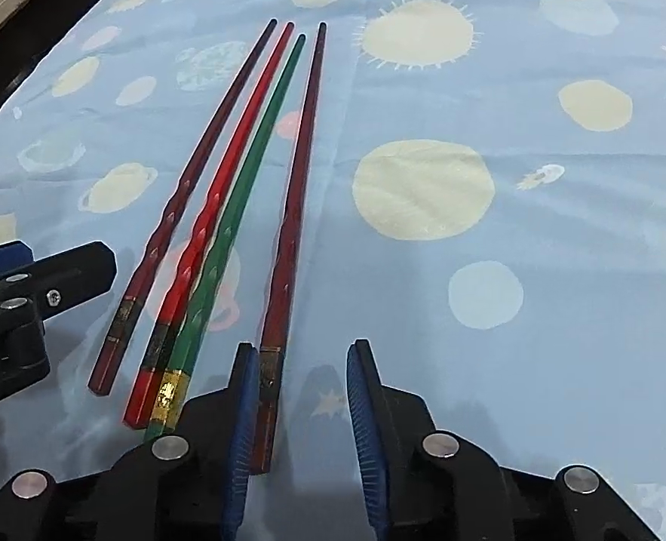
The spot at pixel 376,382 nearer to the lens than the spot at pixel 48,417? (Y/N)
Y
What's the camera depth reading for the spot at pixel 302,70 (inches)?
Roughly 9.0 in
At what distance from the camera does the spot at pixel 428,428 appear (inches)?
Roughly 3.5 in
